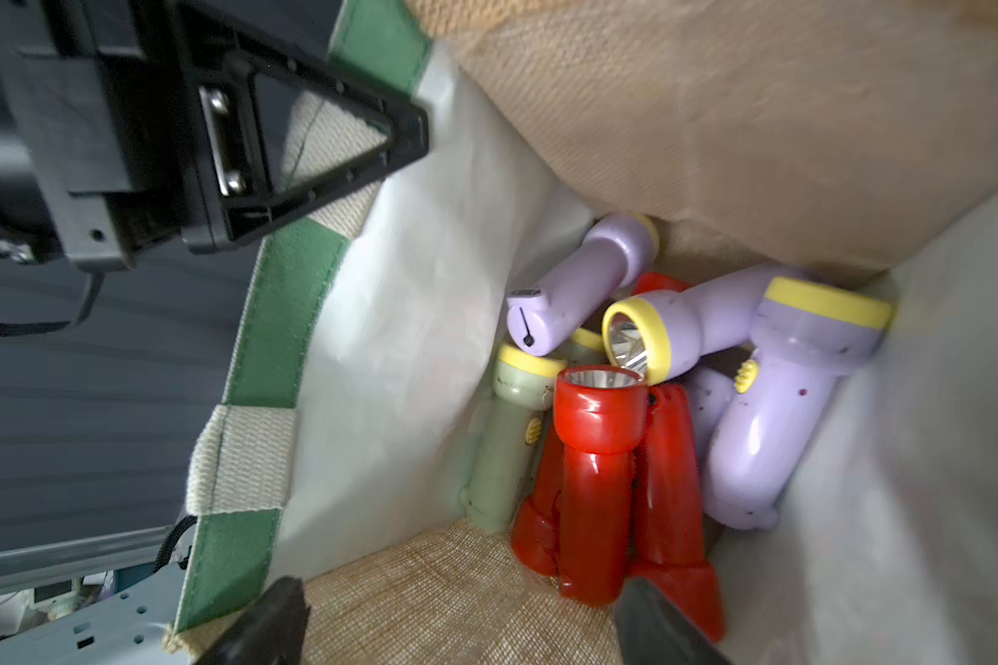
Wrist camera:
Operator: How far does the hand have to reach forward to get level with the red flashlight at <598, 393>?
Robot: 116 millimetres
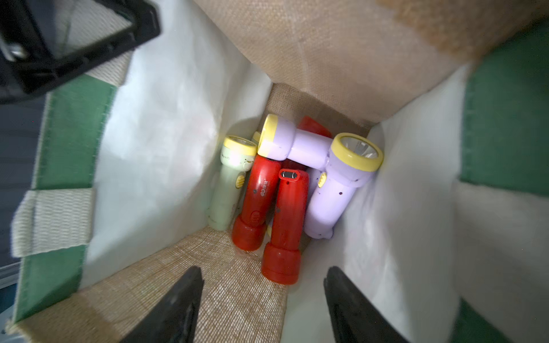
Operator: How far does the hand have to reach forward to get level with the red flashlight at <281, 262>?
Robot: 76 millimetres
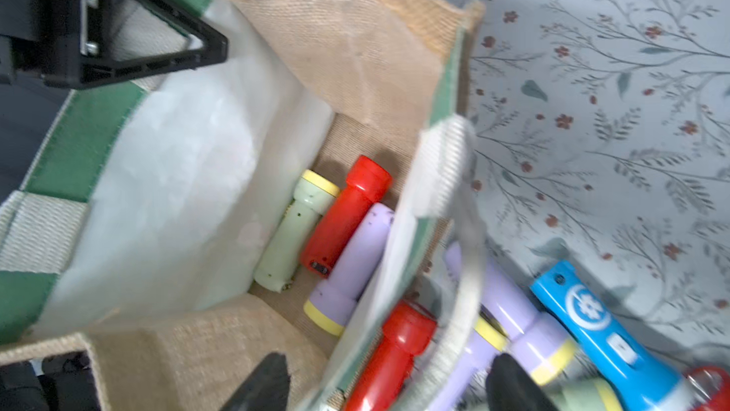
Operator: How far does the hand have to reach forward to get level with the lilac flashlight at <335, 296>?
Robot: 176 millimetres
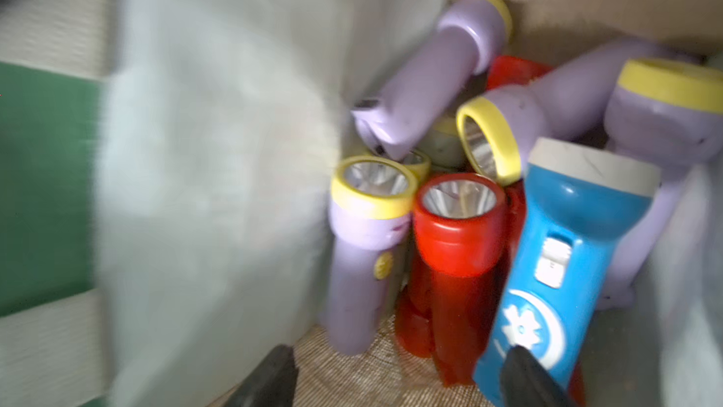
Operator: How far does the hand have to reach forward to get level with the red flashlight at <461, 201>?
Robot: 78 millimetres
